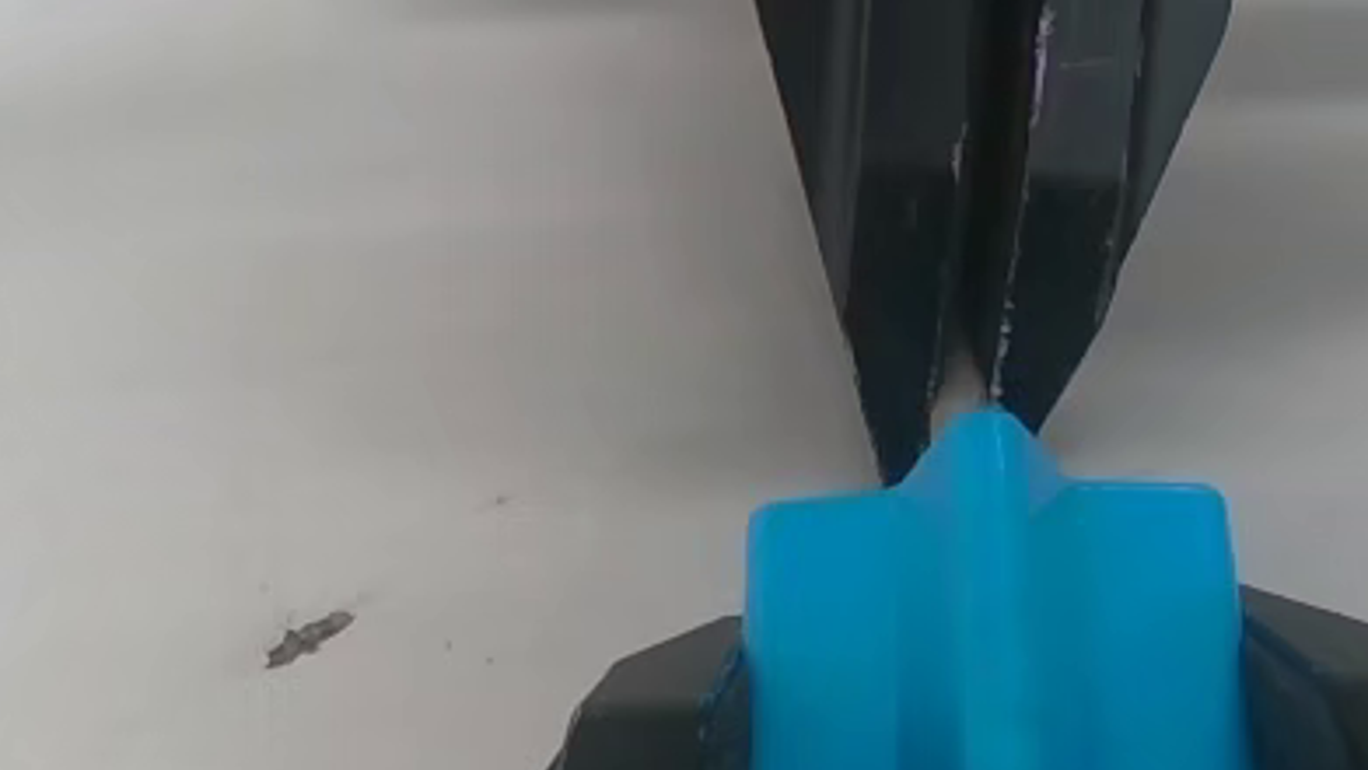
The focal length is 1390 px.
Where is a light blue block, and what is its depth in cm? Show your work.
Location: (988, 645)
Opposite edges: (754, 701), (1240, 685)
Span in pixels = √((1240 − 754)² + (701 − 685)²) = 486 px
True span ≈ 2.9 cm
Depth = focal length × true span ÷ span in pixels = 1390 × 2.9 ÷ 486 = 8.3 cm
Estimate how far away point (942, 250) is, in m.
0.098
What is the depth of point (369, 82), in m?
0.139
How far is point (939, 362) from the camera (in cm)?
10.4
